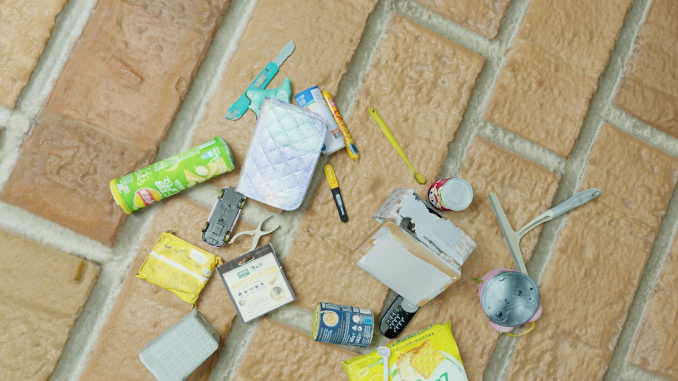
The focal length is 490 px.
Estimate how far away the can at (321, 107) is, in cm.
96.4
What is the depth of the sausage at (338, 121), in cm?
98.6
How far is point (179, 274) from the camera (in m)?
0.900
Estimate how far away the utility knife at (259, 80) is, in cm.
96.7
